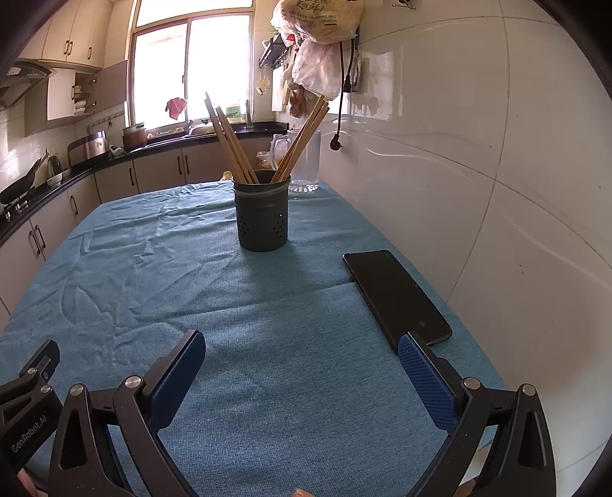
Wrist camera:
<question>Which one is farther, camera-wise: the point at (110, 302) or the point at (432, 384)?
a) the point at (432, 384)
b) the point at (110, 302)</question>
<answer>b</answer>
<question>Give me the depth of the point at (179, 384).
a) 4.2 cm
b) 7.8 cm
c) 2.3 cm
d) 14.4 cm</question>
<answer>b</answer>
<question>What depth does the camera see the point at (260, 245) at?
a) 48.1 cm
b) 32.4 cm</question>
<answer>b</answer>
